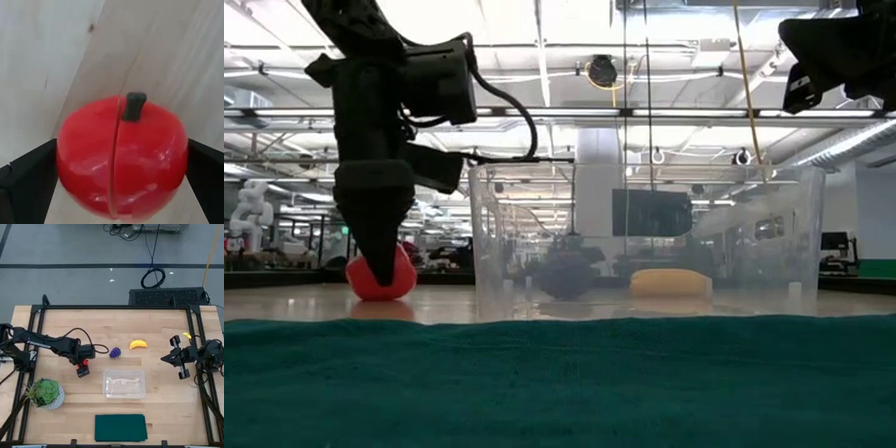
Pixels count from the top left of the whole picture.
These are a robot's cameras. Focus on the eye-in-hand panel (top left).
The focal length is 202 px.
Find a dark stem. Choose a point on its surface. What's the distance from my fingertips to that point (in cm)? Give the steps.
Where the fingertips would meet: pixel (123, 149), depth ≈ 11.0 cm
Dark stem: pixel (135, 106), depth ≈ 8.2 cm
Ahead = object depth − fingertip depth = 8.2 − 11.0 = -2.8 cm
Right of the fingertips ≈ 0.2 cm
Down from the fingertips ≈ -2.2 cm
Total distance = √(ahead² + right² + down²) = √((-2.8)² + 0.2² + (-2.2)²) = 3.6 cm
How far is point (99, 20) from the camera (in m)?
0.11
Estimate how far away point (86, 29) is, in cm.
10.9
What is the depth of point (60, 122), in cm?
11.9
